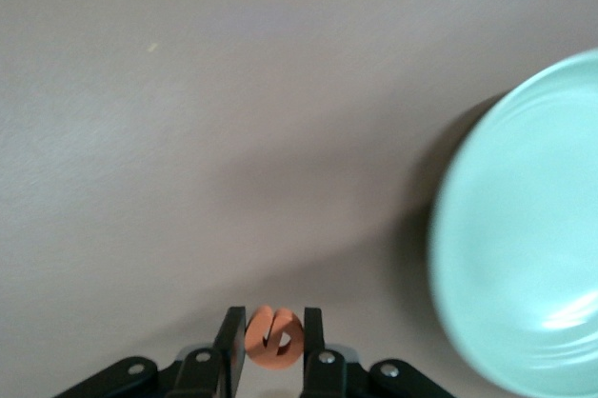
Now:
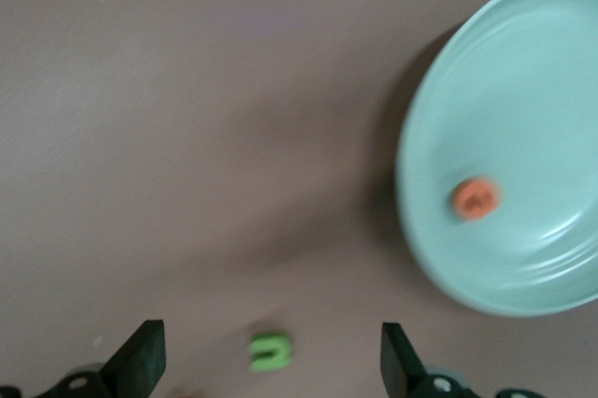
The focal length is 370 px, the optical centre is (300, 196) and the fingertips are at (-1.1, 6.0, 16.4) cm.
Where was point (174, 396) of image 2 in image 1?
out of view
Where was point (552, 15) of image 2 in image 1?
[583, 96]
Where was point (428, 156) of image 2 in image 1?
[457, 218]
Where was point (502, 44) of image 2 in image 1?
[535, 118]
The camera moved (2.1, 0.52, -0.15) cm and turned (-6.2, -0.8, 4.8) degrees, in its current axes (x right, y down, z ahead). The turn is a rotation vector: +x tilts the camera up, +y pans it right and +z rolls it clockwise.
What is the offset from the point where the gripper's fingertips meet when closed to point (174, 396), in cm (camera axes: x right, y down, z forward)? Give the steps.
Match in image 1: out of view, so can't triangulate
Estimated depth ≈ 24.5 cm
Right of the camera ≈ -8.4 cm
Down from the camera ≈ 13.4 cm
From the fingertips = (right, down, depth) - fingertips = (-8.4, 13.4, 24.5) - (-1.1, 6.0, 16.4) = (-7.3, 7.4, 8.1) cm
Would the fingertips close on that exact spot? no
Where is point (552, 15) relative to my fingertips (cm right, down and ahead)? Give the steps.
Match in image 1: (583, 96)
Lens distortion: small
Corrected for the turn = (583, 96) rotated by (6.2, 0.8, -4.8) degrees = (591, 25)
Disparity in x = 591 - 552 = 39 px
Pixels from centre = 591 - 300 = 291 px
Depth = (focal length * move right - pixels from centre * move ahead) / disparity = (370 * 2.1 - 291 * (-0.15)) / 39 = (777 - (-43.65)) / 39 = 820.65 / 39 = 21.0 cm
Right of the camera ≈ 14.5 cm
Down from the camera ≈ -10.5 cm
From the fingertips = (right, down, depth) - fingertips = (14.5, -10.5, 21.0) - (-1.1, 6.0, 16.4) = (15.6, -16.5, 4.6) cm
Would the fingertips close on that exact spot? no
